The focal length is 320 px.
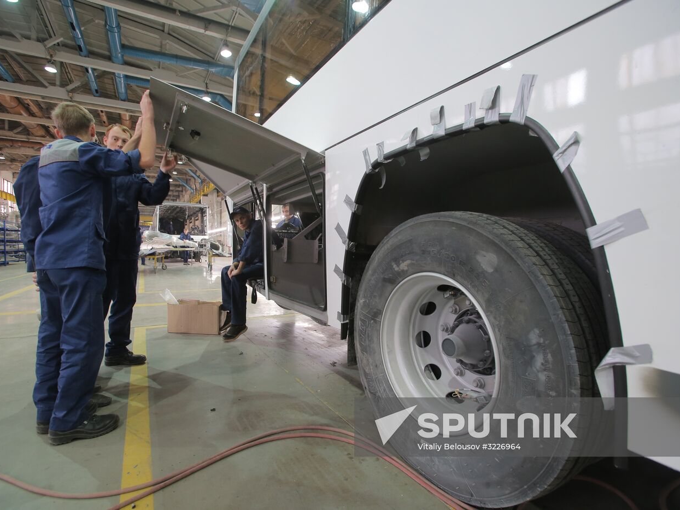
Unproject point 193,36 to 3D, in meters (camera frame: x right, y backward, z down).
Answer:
(-3.19, -6.91, -4.72)

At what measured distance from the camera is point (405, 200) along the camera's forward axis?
1.96 metres

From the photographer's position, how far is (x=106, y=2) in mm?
5132

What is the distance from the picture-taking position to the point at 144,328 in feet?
12.1

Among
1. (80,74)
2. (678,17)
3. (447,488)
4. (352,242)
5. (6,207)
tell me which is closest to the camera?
(678,17)

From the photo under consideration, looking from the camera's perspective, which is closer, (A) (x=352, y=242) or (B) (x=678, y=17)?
(B) (x=678, y=17)

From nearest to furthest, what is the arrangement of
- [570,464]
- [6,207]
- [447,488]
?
1. [570,464]
2. [447,488]
3. [6,207]

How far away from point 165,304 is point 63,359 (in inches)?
154

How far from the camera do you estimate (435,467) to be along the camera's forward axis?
3.89 ft

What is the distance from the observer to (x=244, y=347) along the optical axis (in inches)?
119

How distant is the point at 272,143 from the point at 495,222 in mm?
1462

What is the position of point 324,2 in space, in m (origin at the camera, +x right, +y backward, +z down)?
(-0.10, -1.98, -1.54)

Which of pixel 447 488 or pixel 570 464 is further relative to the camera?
pixel 447 488

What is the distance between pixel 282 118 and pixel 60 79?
8.99 m

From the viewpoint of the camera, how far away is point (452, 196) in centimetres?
204

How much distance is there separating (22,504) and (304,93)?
2545 mm

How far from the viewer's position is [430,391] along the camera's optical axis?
4.59 ft

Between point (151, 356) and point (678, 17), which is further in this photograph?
point (151, 356)

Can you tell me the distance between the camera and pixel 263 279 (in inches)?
124

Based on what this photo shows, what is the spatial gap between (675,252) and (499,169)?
1.10 meters

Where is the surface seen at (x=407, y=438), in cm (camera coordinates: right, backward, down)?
(26, -130, 73)

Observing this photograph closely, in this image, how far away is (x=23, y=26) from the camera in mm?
6435

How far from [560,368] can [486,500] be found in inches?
19.9
